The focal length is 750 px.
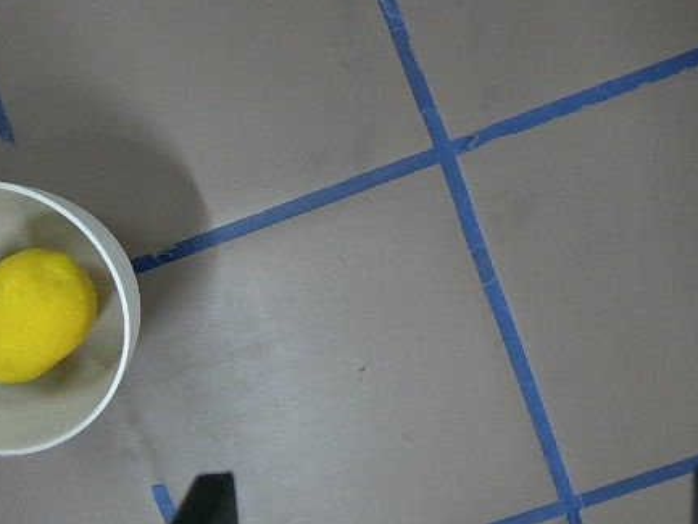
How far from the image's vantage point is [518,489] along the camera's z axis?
481 mm

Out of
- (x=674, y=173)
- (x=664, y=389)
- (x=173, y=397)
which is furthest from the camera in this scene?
(x=173, y=397)

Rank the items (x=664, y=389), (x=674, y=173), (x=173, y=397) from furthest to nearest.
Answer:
(x=173, y=397) → (x=664, y=389) → (x=674, y=173)

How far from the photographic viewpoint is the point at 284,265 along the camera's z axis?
466 mm

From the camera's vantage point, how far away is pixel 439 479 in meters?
0.485

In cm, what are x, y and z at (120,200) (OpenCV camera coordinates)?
(-13.9, -3.8, 46.8)

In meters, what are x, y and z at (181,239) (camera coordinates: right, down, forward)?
(-0.103, -0.014, 0.470)

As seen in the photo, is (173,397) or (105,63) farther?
(173,397)

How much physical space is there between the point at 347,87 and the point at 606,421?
0.859 ft

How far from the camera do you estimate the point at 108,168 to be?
0.465 meters

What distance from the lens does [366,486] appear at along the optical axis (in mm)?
491

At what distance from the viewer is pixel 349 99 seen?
44.1 centimetres

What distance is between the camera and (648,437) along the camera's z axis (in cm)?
46.6

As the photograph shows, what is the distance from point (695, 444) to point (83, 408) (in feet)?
1.212

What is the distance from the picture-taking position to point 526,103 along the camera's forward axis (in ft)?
1.415

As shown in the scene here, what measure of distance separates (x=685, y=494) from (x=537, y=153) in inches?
9.35

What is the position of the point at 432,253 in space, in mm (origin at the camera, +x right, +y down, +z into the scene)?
(51, -5, 456)

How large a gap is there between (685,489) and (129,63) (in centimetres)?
43.3

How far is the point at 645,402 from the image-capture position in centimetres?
46.2

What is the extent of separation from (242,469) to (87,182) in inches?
8.08

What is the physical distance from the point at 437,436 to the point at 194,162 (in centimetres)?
22.8

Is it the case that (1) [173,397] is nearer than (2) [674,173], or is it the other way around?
(2) [674,173]
